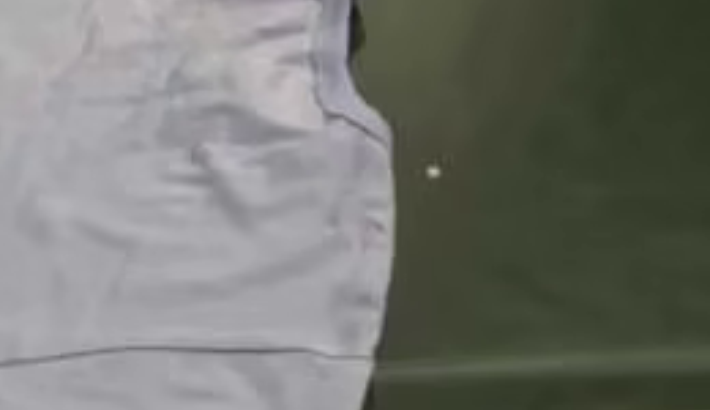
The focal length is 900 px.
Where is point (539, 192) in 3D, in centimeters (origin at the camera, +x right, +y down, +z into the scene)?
(6.8, -0.3, 35.9)

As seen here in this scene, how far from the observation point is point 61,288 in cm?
31.1

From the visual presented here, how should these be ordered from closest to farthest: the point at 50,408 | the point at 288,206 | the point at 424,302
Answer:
the point at 50,408
the point at 424,302
the point at 288,206

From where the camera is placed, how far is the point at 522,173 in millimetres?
369

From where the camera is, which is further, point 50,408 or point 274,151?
point 274,151

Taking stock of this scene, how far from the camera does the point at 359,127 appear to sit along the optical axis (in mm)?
394

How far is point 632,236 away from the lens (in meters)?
0.340

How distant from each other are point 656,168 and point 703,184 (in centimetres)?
1.8

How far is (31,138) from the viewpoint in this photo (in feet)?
1.271

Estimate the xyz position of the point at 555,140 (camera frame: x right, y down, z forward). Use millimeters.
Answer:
(79, -24, 387)

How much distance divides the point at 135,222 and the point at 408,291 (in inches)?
4.24

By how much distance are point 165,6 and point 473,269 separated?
0.246 meters

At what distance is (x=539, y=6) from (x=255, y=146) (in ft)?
0.569

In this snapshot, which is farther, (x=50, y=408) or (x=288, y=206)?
(x=288, y=206)

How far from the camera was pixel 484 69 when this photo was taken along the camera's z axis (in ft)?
1.412

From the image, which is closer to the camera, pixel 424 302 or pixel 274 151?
pixel 424 302

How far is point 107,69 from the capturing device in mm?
431

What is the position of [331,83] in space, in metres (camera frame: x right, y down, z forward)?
(-0.012, -0.053, 0.417)

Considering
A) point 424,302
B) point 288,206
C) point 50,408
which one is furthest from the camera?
point 288,206

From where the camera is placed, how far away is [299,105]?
1.336 ft

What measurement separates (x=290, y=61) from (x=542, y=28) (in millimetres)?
120

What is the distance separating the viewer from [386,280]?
319mm

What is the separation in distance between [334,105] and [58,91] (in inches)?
5.09
